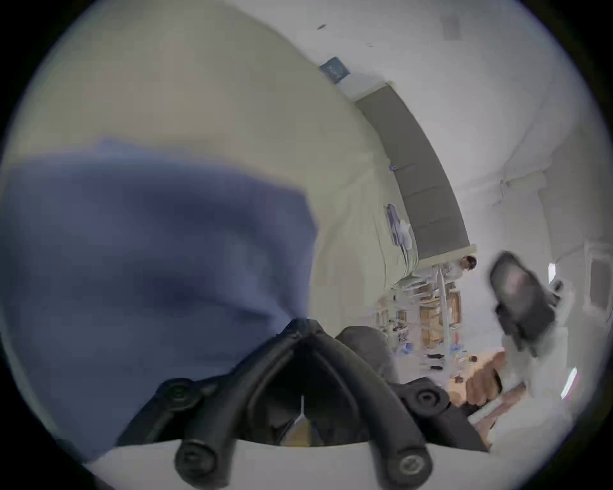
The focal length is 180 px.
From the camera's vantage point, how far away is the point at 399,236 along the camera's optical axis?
0.644 metres

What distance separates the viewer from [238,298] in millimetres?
139

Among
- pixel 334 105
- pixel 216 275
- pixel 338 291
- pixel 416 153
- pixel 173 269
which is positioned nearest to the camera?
pixel 173 269

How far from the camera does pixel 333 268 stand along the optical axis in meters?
0.244

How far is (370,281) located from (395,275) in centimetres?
22.1

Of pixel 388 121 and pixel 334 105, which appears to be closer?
pixel 334 105

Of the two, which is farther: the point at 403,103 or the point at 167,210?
the point at 403,103

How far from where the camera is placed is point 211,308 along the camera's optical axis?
123 mm

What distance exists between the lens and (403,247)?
658 millimetres

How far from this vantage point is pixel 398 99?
784 mm

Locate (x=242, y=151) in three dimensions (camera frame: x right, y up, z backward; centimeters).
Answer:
(-6.2, 9.1, -15.4)

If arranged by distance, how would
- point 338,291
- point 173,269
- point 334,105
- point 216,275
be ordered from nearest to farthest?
1. point 173,269
2. point 216,275
3. point 338,291
4. point 334,105

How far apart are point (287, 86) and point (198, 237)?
1.081ft

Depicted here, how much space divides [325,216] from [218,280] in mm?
169

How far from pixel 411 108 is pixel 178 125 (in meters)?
1.801

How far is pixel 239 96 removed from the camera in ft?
0.514

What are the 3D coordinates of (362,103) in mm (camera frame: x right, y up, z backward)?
(368, 949, -922)

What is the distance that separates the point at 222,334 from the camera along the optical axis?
4.85 inches

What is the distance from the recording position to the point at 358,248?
320mm

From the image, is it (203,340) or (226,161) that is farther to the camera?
(226,161)

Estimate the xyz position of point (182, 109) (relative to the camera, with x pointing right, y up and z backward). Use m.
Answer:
(-0.107, 0.118, -0.102)

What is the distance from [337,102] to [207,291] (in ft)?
2.400

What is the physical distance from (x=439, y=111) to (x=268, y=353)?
2083 millimetres
